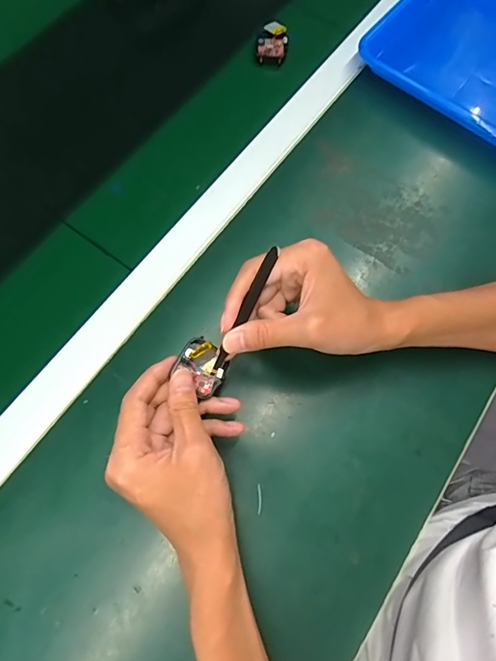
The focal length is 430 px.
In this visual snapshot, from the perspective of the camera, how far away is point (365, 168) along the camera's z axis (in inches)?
18.34

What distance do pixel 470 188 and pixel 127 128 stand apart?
117.5 cm

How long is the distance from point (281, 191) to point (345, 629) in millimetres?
392

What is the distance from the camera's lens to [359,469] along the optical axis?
366mm

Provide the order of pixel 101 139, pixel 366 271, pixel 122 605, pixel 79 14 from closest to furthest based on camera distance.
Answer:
1. pixel 122 605
2. pixel 366 271
3. pixel 79 14
4. pixel 101 139

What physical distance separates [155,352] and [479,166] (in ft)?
1.380

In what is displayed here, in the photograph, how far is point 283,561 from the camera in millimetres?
339

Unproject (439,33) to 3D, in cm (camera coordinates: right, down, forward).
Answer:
(24.1, -37.5, 54.3)

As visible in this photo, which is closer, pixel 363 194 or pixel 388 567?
pixel 388 567

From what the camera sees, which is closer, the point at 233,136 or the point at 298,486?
the point at 298,486

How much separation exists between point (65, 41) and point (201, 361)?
1208 mm

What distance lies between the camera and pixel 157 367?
32.3 cm

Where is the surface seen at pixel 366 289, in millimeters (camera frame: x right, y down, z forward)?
(115, -40, 422)

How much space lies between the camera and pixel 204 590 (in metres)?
0.278

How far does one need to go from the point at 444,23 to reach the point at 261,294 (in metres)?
0.485

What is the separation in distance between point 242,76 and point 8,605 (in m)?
0.565

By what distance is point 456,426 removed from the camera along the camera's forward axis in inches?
15.10

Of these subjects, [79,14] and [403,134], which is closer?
[403,134]

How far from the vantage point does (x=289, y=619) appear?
326 millimetres

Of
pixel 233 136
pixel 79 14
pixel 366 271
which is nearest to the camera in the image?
pixel 366 271

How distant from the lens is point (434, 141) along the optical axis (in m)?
0.505

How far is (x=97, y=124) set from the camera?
1307mm

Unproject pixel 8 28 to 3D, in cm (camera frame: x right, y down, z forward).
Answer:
(-59.3, -75.0, 107.0)
